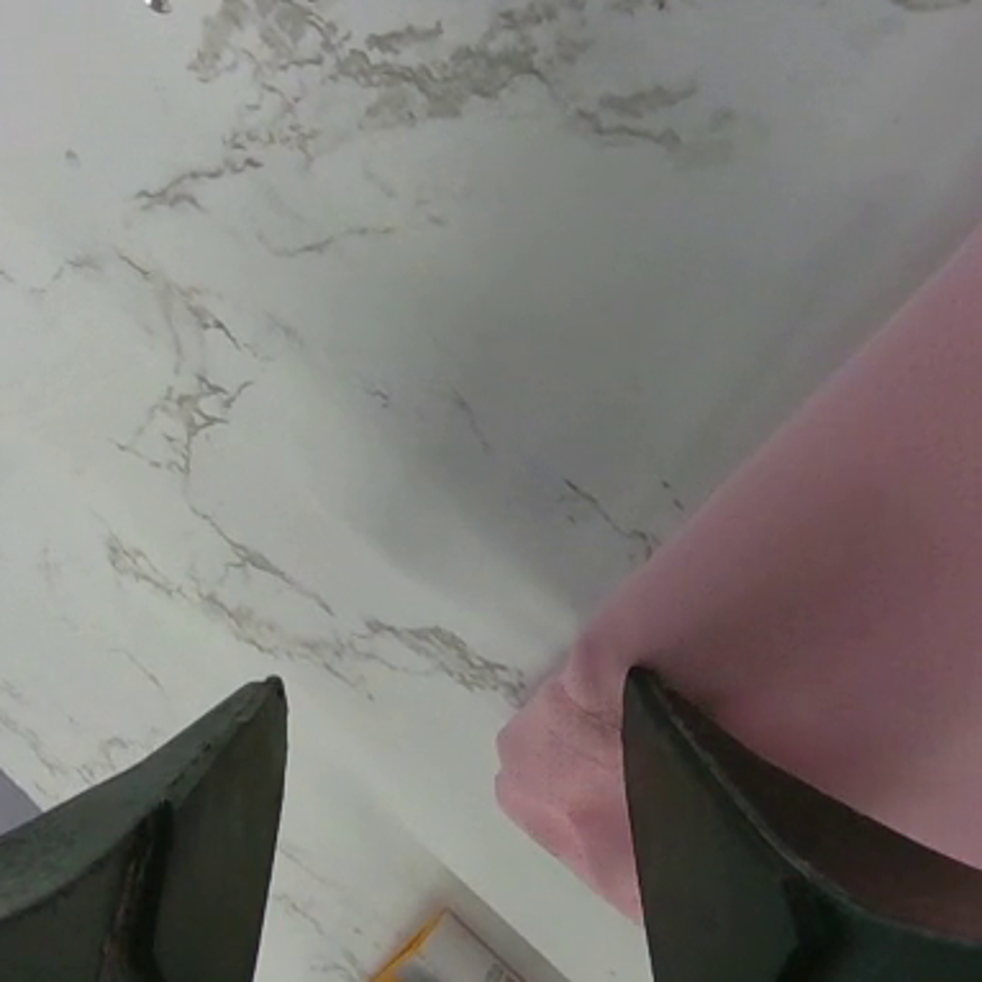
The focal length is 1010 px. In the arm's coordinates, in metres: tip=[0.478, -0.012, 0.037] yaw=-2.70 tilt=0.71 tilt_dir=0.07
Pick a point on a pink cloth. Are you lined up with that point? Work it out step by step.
Pink cloth: at (975, 598)
Where the gripper would land if it went straight down: (526, 631)
Offset right in the image ≈ 0.059 m
Offset up in the image ≈ 0.036 m
Image right, in the arm's axes = (cos(yaw), sin(yaw)) = (cos(-2.70), sin(-2.70)) = (-0.904, -0.427)
Image up, in the arm's axes = (-sin(yaw), cos(yaw)) = (0.427, -0.904)
Move = offset right × image right + offset up × image up = 0.059 × (-0.904, -0.427) + 0.036 × (0.427, -0.904) = (-0.038, -0.058) m
Target = tip + move = (0.478, -0.012) + (-0.038, -0.058) = (0.440, -0.070) m
Length of the move = √((-0.038)² + (-0.058)²) = 0.069 m
Lined up (within 0.02 m)? 0.069 ≥ 0.02, so no
